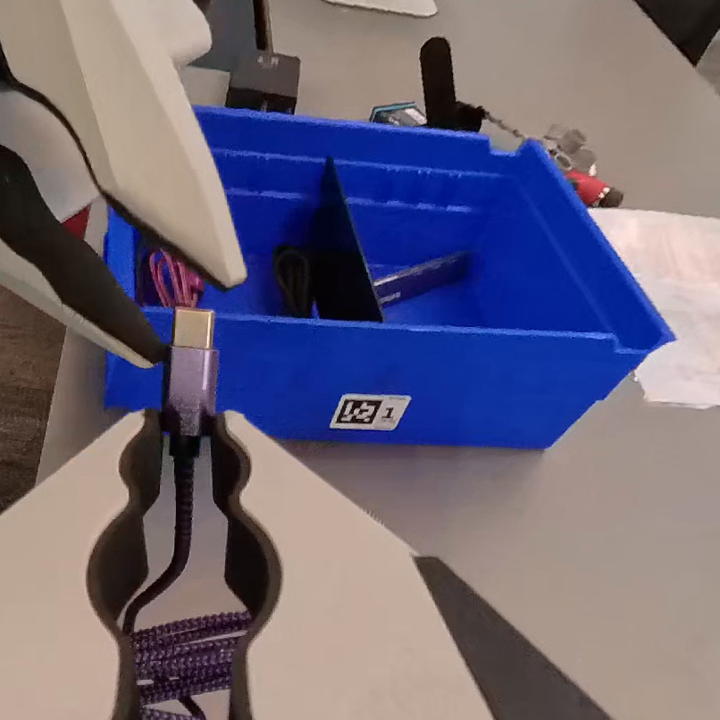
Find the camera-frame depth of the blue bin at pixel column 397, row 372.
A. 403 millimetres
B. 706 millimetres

A

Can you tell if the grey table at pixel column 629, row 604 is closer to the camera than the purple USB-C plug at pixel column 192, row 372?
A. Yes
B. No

B

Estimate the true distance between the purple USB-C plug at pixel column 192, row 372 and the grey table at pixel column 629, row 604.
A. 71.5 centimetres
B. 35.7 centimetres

B

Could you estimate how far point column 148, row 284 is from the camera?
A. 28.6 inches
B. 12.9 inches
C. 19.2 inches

C

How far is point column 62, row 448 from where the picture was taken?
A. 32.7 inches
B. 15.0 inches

B

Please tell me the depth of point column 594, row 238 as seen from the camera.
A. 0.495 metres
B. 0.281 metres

A

